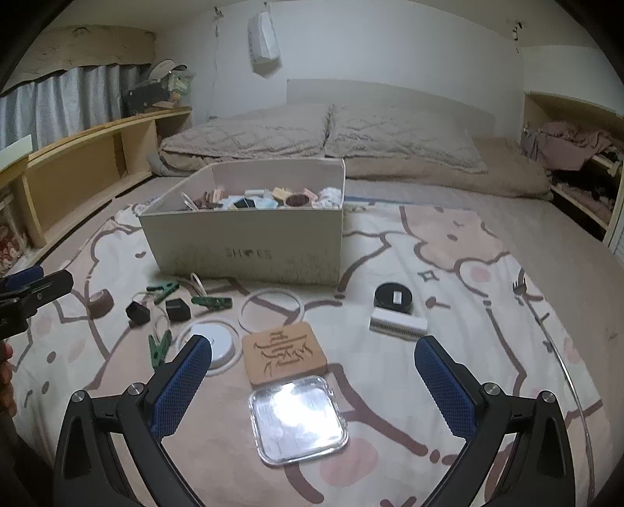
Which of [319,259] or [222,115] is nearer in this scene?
[319,259]

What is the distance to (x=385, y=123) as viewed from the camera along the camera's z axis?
0.794 metres

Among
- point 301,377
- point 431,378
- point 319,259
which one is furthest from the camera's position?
point 319,259

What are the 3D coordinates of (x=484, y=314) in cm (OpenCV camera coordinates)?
(22.9, 6.2, 26.0)

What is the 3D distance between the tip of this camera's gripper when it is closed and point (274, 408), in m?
0.105

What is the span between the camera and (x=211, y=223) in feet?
0.920

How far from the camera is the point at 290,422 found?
17.0 centimetres

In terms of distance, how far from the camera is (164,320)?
26.1 centimetres

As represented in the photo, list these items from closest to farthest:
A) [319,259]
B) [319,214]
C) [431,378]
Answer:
1. [431,378]
2. [319,214]
3. [319,259]

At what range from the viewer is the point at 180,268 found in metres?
0.337

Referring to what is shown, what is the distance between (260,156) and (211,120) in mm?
602

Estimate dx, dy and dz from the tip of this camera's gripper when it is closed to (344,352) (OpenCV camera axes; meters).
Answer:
(0.031, 0.050, 0.106)

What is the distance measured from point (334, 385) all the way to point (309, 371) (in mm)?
28

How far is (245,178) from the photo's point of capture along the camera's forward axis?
1.630 ft

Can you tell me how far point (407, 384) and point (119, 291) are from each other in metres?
0.425

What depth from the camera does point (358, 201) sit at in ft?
1.958

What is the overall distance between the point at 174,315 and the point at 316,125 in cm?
86.6

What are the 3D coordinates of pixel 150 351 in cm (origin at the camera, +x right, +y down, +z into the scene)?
(-18.0, 9.2, 21.0)

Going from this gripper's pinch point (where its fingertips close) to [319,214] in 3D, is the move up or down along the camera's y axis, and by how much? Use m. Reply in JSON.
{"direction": "up", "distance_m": 0.096}

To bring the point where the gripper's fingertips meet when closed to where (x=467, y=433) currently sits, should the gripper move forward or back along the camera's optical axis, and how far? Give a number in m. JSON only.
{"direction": "back", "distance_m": 0.076}

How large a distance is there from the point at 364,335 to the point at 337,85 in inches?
46.03

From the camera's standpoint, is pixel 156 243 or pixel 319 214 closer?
pixel 319 214

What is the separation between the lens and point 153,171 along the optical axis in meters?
0.837

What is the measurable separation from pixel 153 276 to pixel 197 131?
795 millimetres

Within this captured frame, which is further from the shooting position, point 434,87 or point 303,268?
point 434,87

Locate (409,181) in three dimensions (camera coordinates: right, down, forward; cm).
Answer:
(34.6, -31.3, 78.7)

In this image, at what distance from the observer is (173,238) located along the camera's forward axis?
0.994ft
